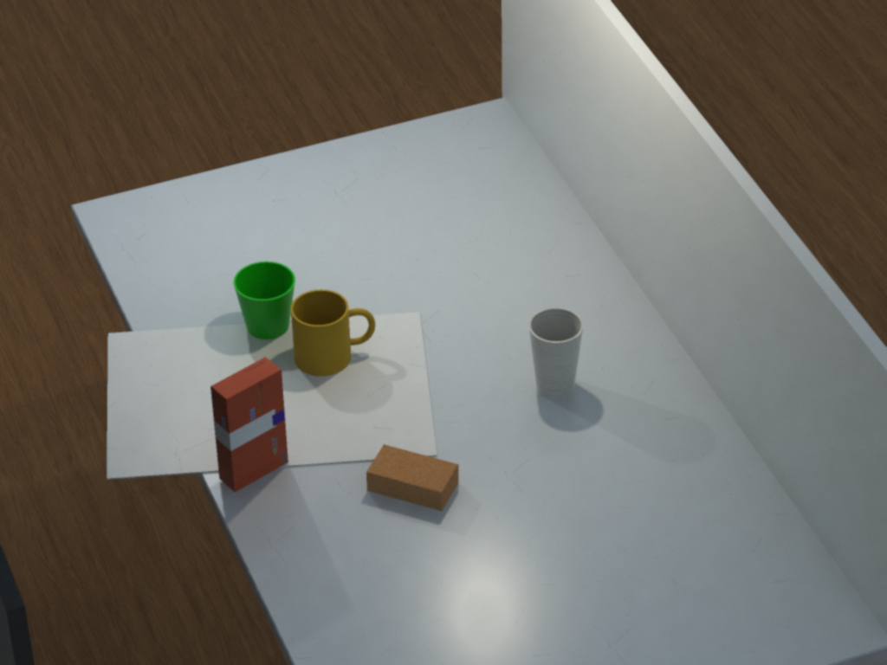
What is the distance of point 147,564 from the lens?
4.677m

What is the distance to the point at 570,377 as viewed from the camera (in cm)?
387.6

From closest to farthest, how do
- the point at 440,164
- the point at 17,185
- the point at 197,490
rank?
the point at 440,164, the point at 197,490, the point at 17,185

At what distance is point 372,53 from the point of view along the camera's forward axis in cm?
578.7

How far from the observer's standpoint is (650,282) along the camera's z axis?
158.74 inches

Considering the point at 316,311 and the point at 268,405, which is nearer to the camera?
the point at 268,405

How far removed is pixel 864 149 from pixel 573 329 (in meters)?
1.792

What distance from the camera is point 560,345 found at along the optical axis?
12.529 feet

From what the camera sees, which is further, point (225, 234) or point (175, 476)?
point (175, 476)

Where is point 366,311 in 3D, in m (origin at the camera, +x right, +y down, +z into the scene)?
(-0.107, -0.030, 3.928)

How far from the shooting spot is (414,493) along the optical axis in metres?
3.732

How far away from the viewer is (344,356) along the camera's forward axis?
393.7 cm

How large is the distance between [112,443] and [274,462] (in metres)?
0.232

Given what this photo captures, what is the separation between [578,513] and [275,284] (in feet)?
1.955

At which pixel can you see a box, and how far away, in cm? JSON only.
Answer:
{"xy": [249, 423], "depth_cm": 371.2}

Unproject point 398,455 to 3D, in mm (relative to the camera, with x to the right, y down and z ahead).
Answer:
(-61, 164, 3767)

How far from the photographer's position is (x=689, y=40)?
19.036 feet

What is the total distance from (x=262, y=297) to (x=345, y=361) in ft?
0.572
